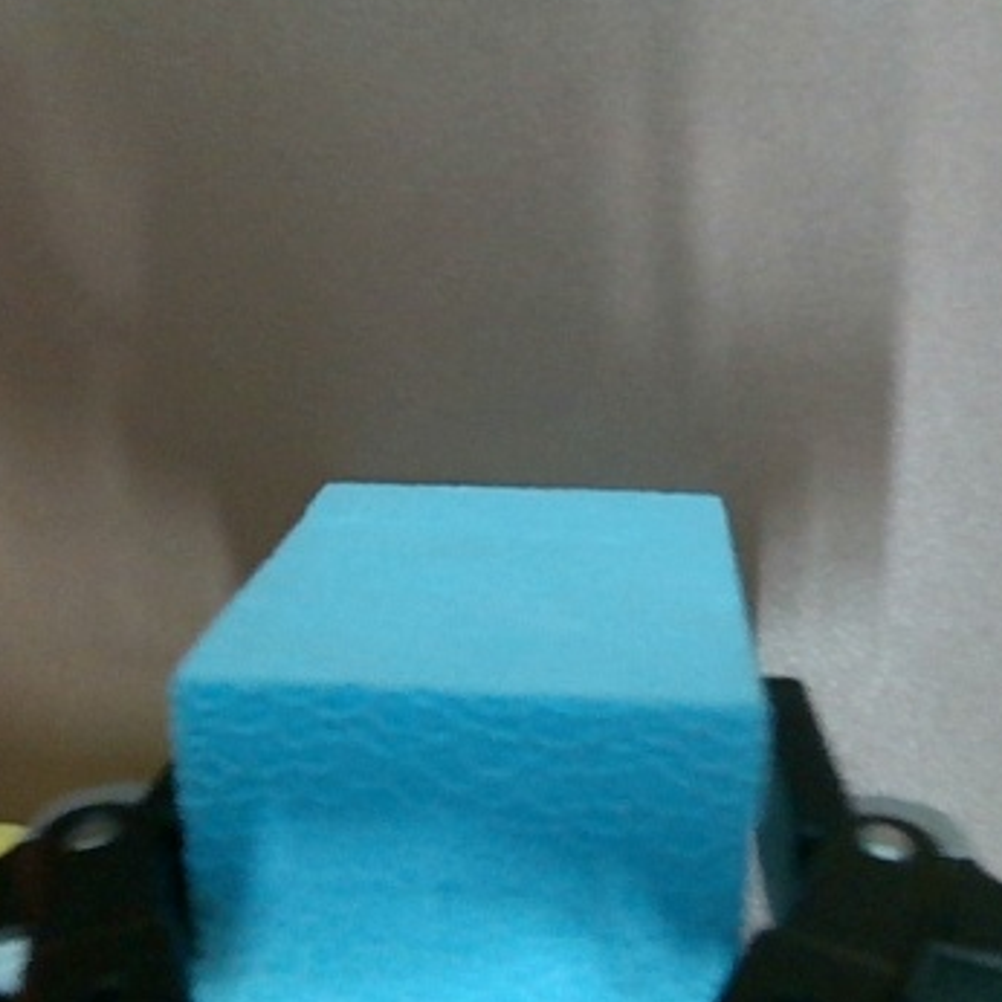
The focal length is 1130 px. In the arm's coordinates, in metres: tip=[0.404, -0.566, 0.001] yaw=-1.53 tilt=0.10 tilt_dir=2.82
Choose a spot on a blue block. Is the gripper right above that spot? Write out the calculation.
Blue block: pixel (482, 705)
Where the gripper would land: (520, 761)
Error right in the picture ≈ 0.002 m
Error up in the picture ≈ 0.036 m
Picture right, in the arm's axes = (cos(yaw), sin(yaw)) = (cos(-1.53), sin(-1.53)) = (0.041, -0.999)
Picture up, in the arm's axes = (-sin(yaw), cos(yaw)) = (0.999, 0.041)
Move = error right · picture right + error up · picture up = 0.002 · (0.041, -0.999) + 0.036 · (0.999, 0.041) = (0.036, -0.001) m
Target = tip + move = (0.404, -0.566) + (0.036, -0.001) = (0.440, -0.567) m
Length of the move = √(0.036² + (-0.001)²) = 0.036 m
Lined up (within 0.02 m)? 0.036 ≥ 0.02, so no
